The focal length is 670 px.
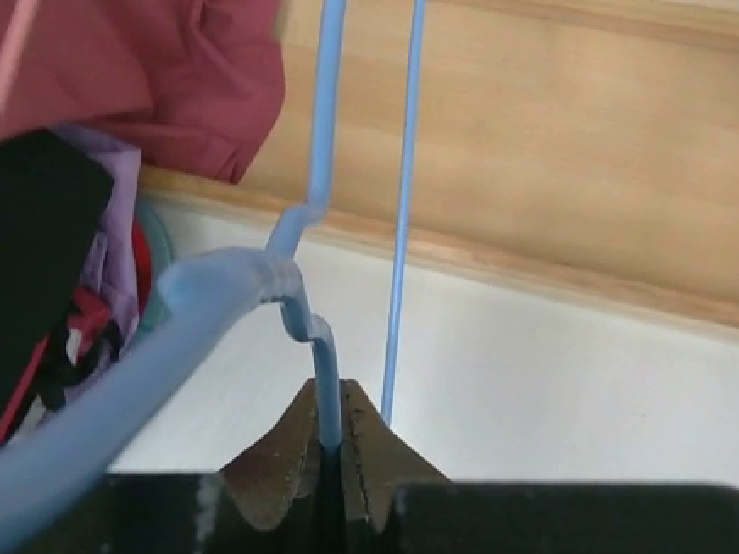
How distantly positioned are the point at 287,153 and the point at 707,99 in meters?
0.322

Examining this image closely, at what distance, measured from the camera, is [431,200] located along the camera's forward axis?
20.40 inches

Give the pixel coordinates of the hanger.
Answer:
(409, 127)

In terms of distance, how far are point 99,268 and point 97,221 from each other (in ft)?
0.168

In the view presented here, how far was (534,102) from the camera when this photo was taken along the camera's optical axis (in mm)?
520

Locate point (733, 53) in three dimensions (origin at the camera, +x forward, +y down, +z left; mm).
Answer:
(506, -167, -271)

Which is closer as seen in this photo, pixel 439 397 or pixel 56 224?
pixel 56 224

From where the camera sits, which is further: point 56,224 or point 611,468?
point 611,468

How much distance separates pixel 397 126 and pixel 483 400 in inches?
8.82

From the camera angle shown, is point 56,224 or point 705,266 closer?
point 56,224

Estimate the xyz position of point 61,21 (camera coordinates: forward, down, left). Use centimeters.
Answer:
(37.5, -14.9, 17.9)

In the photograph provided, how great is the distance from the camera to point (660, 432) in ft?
1.571

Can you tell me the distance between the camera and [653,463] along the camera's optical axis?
0.477 m

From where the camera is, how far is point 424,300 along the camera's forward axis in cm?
51.5

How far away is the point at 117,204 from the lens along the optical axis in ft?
1.455

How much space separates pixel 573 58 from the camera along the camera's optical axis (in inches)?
20.52

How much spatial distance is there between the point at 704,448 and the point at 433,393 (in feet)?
0.632

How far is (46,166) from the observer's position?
1.296 feet
